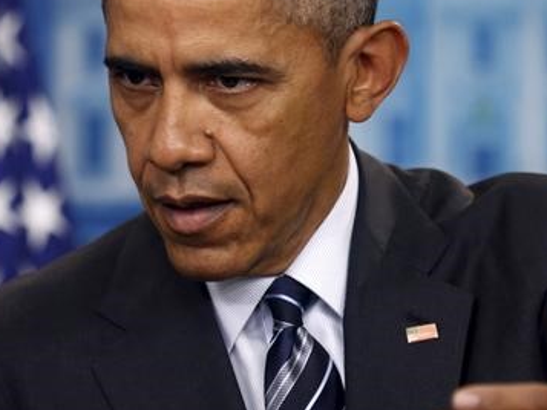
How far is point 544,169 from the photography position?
8168mm

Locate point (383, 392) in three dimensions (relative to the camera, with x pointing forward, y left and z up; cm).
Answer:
(422, -14, -24)

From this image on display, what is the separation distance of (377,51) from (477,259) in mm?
321

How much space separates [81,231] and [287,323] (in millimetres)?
4022

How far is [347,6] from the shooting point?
172 inches

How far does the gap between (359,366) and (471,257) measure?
33cm

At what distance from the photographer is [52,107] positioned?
836cm

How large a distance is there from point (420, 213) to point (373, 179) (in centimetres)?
11

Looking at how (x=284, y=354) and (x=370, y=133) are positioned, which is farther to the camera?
(x=370, y=133)

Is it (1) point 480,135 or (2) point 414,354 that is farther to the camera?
(1) point 480,135

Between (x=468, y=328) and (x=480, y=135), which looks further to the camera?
(x=480, y=135)

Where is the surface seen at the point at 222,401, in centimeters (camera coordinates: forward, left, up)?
(428, 6, -25)

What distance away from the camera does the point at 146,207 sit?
13.8 feet

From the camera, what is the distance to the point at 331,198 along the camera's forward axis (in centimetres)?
456

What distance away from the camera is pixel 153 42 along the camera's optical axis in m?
4.00

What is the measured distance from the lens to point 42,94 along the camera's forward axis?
7.91m

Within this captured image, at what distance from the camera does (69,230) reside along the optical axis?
7.88 metres

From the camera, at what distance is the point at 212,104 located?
407 centimetres

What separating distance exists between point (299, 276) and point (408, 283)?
145 mm

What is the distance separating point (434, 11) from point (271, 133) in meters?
4.07

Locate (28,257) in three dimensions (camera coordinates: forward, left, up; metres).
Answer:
(7.78, 0.57, -0.12)
